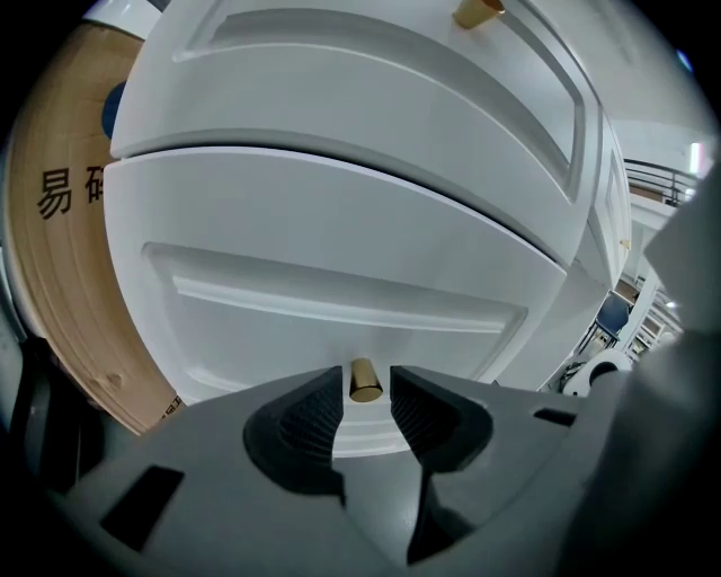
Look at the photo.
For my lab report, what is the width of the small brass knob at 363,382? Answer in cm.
2.0 centimetres.
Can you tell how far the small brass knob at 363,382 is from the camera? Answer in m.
0.108 metres.
